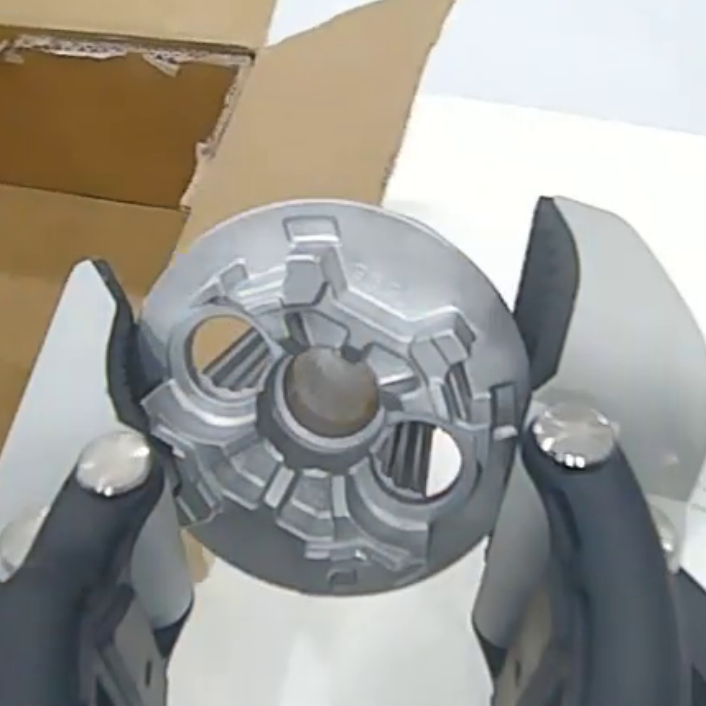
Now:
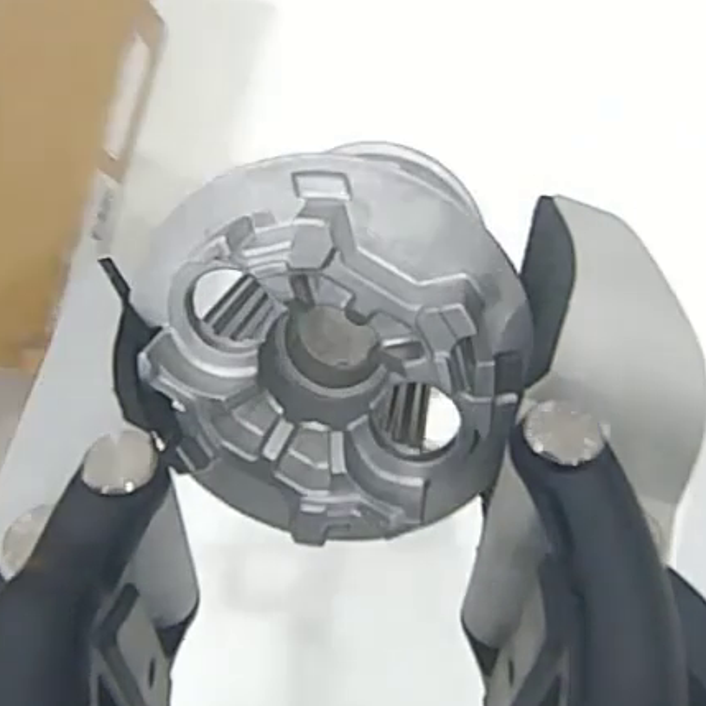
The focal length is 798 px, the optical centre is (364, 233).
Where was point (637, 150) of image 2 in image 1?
out of view
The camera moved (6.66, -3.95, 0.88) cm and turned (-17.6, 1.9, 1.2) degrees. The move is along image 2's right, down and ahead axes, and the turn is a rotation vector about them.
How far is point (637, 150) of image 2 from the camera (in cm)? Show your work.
Same point in image 1: out of view, so can't triangulate
Estimated depth ≈ 45.6 cm
